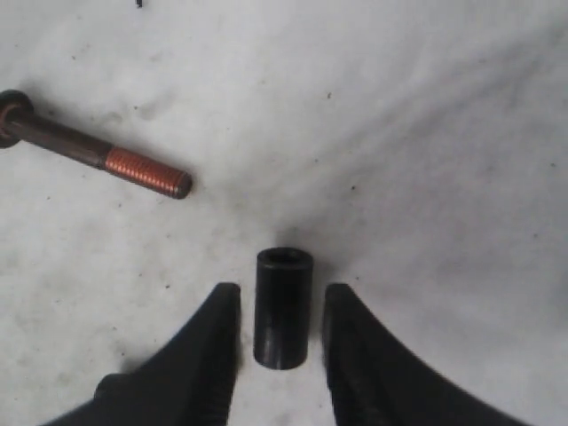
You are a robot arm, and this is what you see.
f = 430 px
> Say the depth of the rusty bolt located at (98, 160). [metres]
About 0.145m from the camera.
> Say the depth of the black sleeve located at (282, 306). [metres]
About 0.135m from the camera.
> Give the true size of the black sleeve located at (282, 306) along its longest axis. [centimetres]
3.8cm, roughly.
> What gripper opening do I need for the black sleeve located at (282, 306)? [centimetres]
Probably around 1.8cm.
